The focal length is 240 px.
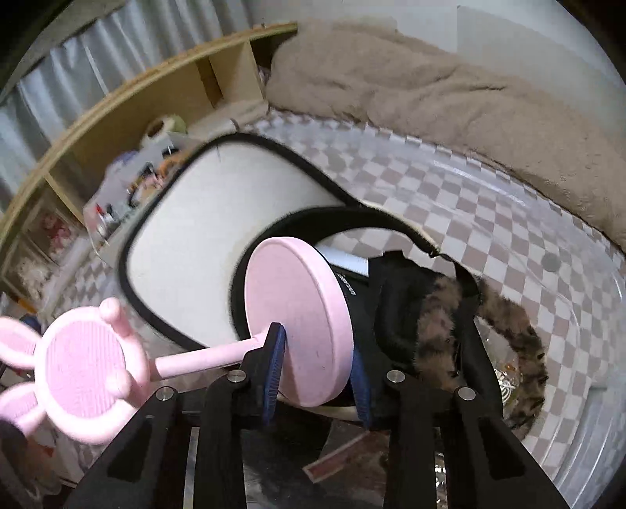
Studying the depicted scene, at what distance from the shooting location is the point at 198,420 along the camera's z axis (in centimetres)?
6.4

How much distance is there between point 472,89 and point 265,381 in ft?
2.424

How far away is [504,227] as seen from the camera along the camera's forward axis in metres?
0.351

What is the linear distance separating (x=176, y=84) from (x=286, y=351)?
1038mm

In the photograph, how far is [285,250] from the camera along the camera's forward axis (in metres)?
0.116

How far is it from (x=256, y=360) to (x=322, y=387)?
1.45 inches

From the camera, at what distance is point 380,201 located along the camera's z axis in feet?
1.371

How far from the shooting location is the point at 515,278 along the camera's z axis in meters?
0.303

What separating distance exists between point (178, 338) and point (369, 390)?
0.544 ft

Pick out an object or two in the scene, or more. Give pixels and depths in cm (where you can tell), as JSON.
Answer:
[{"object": "pink rabbit-shaped phone stand", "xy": [297, 325], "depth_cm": 11.4}, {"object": "black-and-white bag", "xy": [204, 243]}, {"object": "clear plastic container", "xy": [563, 325]}]

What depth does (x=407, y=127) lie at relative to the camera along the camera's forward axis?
0.534m

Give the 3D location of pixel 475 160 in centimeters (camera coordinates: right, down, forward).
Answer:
(39.7, -26.1, 44.7)

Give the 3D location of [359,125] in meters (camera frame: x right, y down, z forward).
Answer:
(0.126, -0.391, 0.573)

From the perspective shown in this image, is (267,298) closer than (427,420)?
No

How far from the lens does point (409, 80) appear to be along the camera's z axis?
18.96 inches

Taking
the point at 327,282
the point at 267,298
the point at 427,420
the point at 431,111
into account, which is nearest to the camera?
the point at 427,420

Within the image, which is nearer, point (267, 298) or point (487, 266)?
point (267, 298)

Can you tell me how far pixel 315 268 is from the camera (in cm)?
10.2
